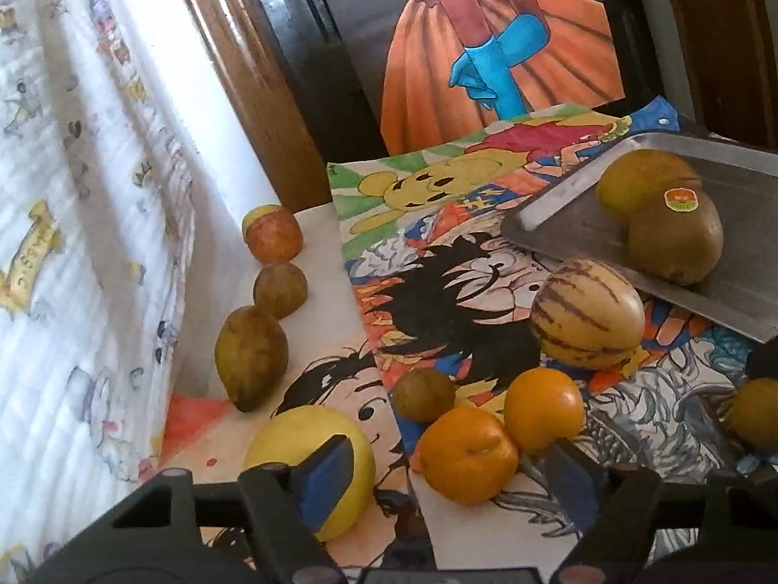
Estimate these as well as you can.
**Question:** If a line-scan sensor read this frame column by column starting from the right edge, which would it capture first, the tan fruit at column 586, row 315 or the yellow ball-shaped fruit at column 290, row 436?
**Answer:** the tan fruit

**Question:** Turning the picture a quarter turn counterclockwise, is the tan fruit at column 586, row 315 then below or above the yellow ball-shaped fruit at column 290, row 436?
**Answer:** above

